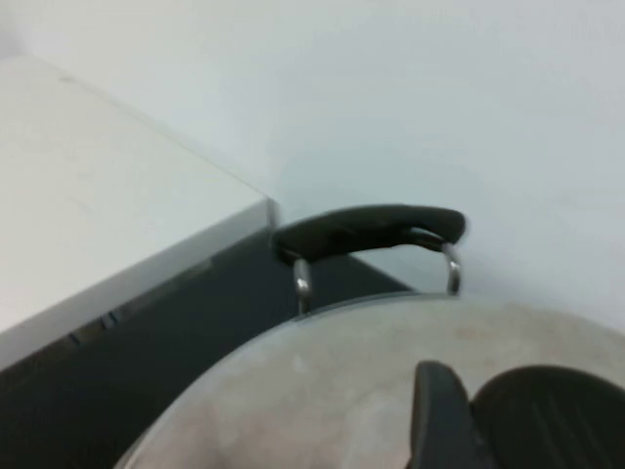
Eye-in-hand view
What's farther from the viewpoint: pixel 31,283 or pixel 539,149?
pixel 31,283

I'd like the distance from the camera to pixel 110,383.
37.3 cm

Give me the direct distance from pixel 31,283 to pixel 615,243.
39.6 cm

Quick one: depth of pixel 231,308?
42.3 cm

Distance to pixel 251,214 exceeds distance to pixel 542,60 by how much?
22.2 cm

